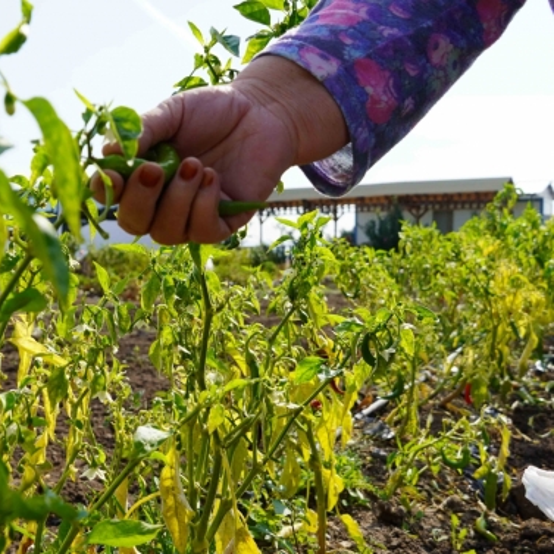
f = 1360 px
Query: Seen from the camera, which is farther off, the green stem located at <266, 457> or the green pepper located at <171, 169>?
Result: the green stem
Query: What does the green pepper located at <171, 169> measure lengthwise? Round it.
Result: 13 cm
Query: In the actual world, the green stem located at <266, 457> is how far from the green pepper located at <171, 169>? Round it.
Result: 34 cm
